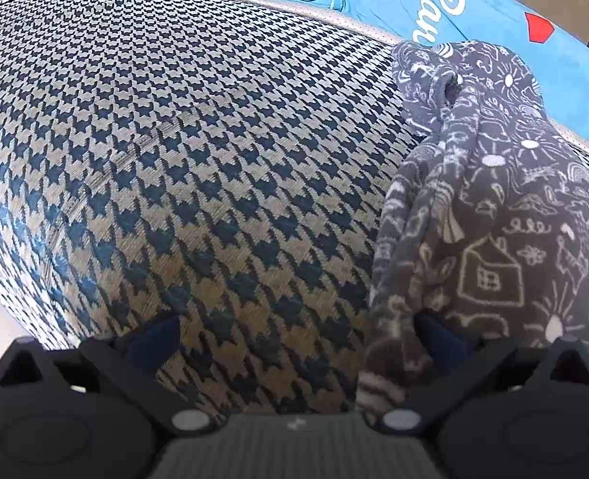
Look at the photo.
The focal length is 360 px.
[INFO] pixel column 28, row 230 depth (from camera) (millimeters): 175
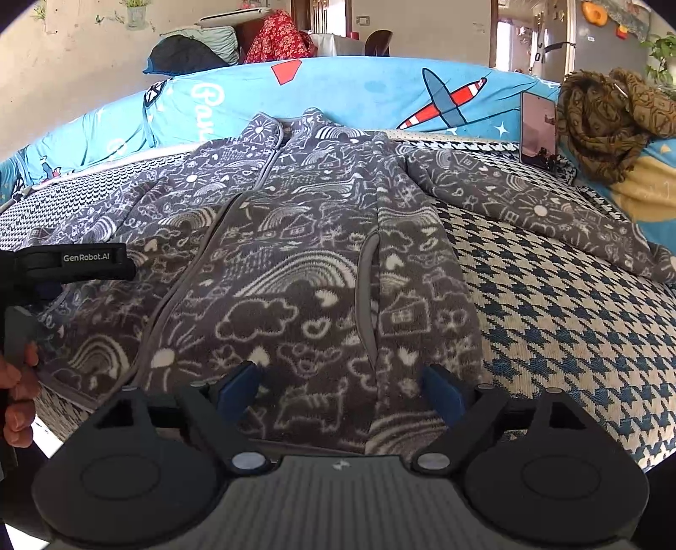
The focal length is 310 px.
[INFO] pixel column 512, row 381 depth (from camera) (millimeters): 151
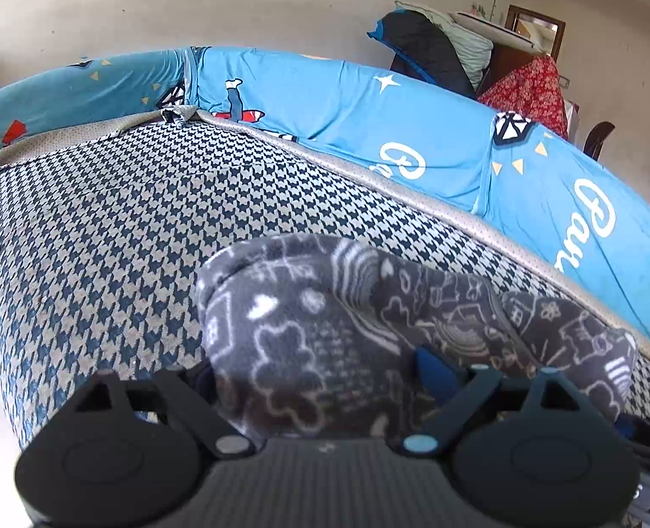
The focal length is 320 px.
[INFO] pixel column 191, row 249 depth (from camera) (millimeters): 295
